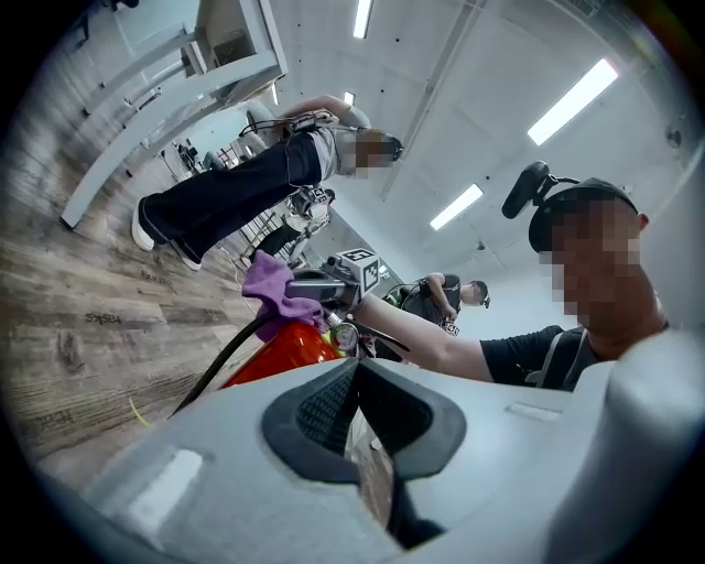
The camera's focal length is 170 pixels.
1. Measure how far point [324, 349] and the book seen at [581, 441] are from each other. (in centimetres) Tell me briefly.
No book in view, so I can't say.
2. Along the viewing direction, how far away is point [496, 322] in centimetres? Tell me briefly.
Estimated at 175.6 centimetres.
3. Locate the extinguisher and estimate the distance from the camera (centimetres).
[285, 351], 17.4 centimetres
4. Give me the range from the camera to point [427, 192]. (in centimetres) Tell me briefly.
About 296.4 centimetres.
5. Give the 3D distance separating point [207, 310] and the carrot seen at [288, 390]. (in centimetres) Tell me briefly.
I don't see the carrot anywhere in the frame.
